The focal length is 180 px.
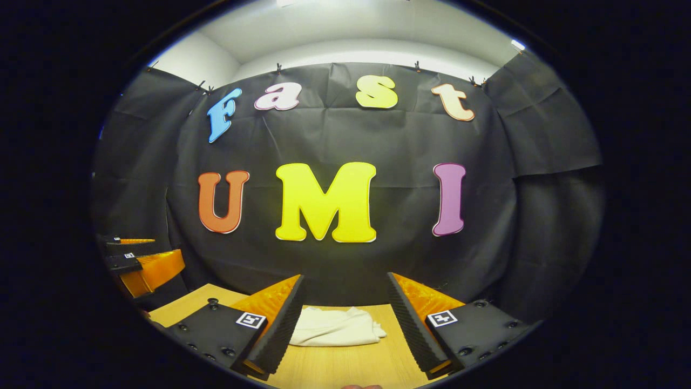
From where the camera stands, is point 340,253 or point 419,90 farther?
point 419,90

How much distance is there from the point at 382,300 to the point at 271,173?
71.2 centimetres

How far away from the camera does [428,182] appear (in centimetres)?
58.4

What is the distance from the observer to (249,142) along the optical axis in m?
0.608

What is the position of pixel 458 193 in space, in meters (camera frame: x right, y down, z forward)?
(0.437, -0.024, 0.574)

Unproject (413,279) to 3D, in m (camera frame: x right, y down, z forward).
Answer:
(0.260, 0.352, 0.573)

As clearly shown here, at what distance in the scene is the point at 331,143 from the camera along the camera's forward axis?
61.6 cm

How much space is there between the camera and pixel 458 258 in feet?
1.869

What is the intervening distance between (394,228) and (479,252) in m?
0.439

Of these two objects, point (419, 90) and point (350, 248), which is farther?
point (419, 90)

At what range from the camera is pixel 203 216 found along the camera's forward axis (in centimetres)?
59.0

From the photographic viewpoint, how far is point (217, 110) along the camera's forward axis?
0.644 m

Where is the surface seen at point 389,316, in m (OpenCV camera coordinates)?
(0.162, 0.501, 0.498)

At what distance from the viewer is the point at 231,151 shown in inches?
24.05

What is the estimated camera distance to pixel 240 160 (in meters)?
0.606

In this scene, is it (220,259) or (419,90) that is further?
(419,90)

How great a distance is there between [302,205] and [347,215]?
16.1cm

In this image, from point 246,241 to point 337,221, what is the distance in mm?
373

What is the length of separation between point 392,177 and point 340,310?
0.613 m

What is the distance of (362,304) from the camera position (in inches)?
22.64

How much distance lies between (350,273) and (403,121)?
70.9 cm
